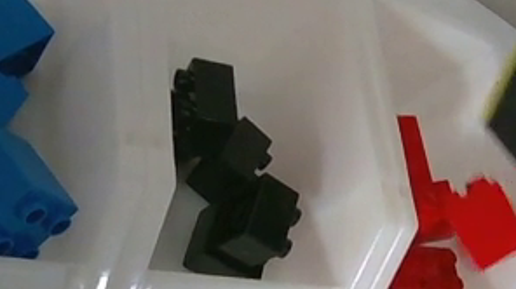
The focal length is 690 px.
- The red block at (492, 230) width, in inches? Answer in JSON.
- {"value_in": 1.3}
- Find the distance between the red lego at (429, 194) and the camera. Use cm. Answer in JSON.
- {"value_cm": 37.1}
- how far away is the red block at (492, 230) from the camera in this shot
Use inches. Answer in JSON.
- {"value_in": 14.3}
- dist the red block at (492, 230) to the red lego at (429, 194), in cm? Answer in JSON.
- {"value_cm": 3.8}
